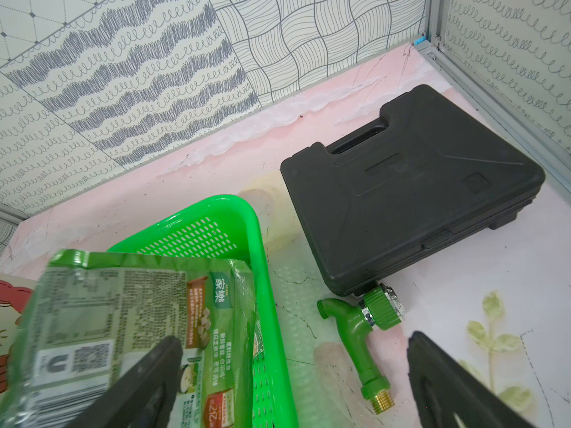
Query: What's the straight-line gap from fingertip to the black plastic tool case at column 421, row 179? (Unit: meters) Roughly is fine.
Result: The black plastic tool case lies roughly 0.23 m from the fingertips.
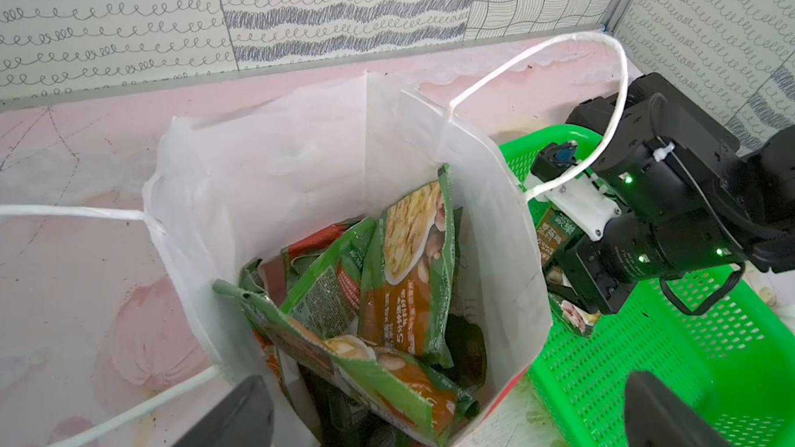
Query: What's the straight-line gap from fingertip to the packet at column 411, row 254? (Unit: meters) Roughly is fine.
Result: The packet at column 411, row 254 lies roughly 0.20 m from the fingertips.
